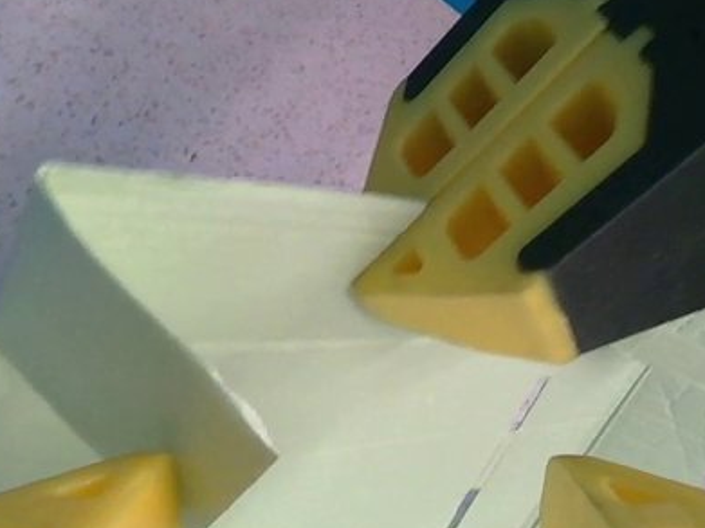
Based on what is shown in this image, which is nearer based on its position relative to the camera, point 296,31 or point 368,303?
point 368,303

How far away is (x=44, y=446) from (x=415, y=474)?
0.110 m

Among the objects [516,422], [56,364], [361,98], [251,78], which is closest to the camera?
[56,364]

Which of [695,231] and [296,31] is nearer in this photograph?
[695,231]

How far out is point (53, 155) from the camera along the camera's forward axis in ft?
0.937

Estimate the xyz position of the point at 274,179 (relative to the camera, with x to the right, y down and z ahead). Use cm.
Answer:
(-3.8, -4.1, 34.1)

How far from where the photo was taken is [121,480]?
8.2 centimetres

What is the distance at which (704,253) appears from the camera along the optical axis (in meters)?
0.116

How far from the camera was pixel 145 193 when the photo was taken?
92mm

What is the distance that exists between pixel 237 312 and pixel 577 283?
0.184 feet

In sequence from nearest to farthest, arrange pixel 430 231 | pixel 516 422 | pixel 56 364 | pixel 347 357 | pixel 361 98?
pixel 56 364 → pixel 430 231 → pixel 347 357 → pixel 516 422 → pixel 361 98

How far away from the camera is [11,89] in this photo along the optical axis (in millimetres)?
294

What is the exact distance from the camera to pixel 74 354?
0.096m

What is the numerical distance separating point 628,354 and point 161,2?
0.302 m

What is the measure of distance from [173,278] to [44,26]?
272mm

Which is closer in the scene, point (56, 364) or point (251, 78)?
point (56, 364)

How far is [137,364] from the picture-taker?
0.298 ft

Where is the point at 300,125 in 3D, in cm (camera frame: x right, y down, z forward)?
(-2.8, -7.4, 37.4)

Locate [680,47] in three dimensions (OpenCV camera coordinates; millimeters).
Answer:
(47, -31, 98)

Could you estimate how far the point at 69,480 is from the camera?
81 millimetres

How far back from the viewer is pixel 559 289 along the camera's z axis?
0.108m

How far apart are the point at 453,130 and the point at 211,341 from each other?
2.21 inches

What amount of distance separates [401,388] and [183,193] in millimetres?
85
